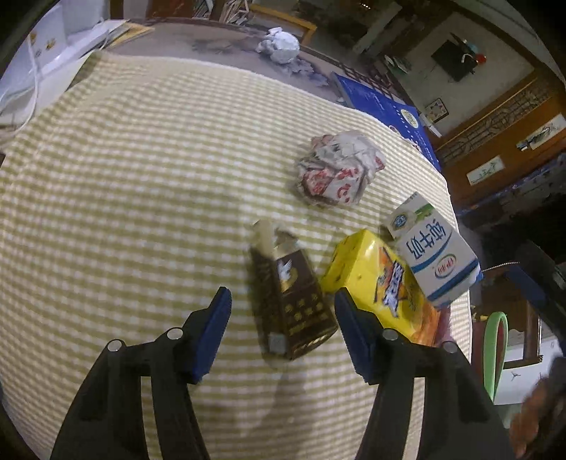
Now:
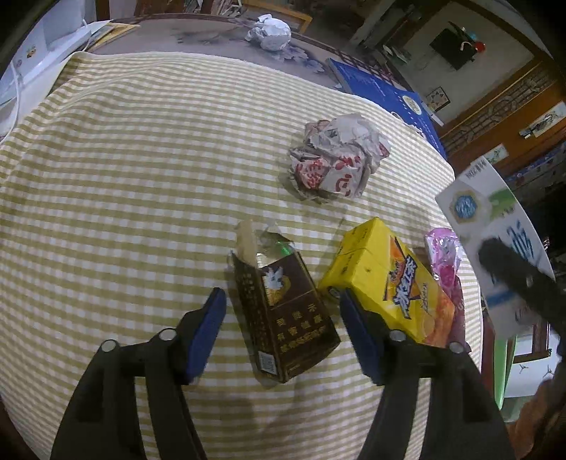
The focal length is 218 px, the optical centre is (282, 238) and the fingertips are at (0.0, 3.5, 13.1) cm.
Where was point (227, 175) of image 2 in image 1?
[241, 180]
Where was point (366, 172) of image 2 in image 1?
[363, 182]
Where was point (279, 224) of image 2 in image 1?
[286, 224]
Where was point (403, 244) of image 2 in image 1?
[391, 252]
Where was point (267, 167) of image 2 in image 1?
[276, 174]
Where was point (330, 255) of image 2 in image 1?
[330, 254]
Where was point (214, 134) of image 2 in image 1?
[229, 142]
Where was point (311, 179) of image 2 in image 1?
[316, 187]
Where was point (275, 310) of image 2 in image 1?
[285, 297]
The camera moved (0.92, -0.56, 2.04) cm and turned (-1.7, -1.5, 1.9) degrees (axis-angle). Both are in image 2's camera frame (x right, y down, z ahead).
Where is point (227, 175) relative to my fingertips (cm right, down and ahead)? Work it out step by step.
Match in image 1: (241, 180)
Lens distortion: small
With the camera's turn undone = (241, 180) rotated by (1.7, 1.5, -1.9) degrees = (245, 175)
Parallax in x = 245 - 227 = 18 px
Pixels from centre = 245 - 282 = -37 px
Depth = (focal length * move right - pixels from centre * move ahead) / parallax = (218 * 0.92 - (-37) * 2.04) / 18 = (200.56 - (-75.48)) / 18 = 276.04 / 18 = 15.3 cm
Right of the camera ≈ -4.1 cm
Down from the camera ≈ -4.6 cm
From the fingertips = (right, down, depth) - fingertips = (-4.1, -4.6, 15.3) - (0.0, 3.5, 13.1) = (-4.1, -8.1, 2.2) cm
If I closed now, would that point be between the fingertips? no
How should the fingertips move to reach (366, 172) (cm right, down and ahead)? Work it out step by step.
Match in image 1: (363, 182)
Lens distortion: small
With the camera's turn undone = (363, 182) rotated by (1.7, 1.5, -1.9) degrees = (368, 172)
Parallax in x = 368 - 366 = 2 px, too small to triangulate
Depth by eye ≈ 13.7 cm
Right of the camera ≈ 5.7 cm
Down from the camera ≈ -4.5 cm
From the fingertips = (right, down, depth) - fingertips = (5.7, -4.5, 13.7) - (0.0, 3.5, 13.1) = (5.7, -8.0, 0.6) cm
If I closed now, would that point be between the fingertips? no
